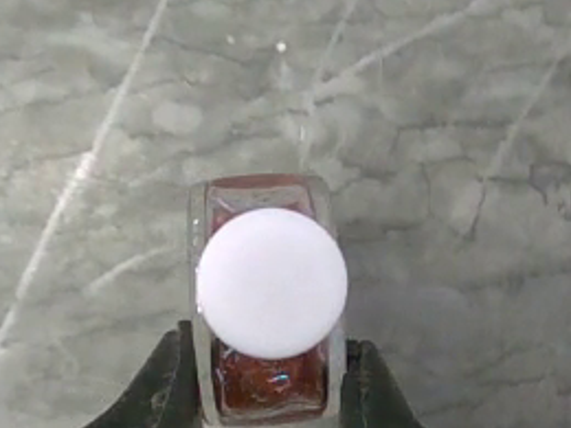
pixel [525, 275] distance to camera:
191 mm
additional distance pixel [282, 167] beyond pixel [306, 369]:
82 mm
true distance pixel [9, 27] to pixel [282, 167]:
63 mm
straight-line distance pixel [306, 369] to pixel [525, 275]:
92 mm
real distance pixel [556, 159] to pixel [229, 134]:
67 mm
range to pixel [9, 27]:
197 mm
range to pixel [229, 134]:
195 mm
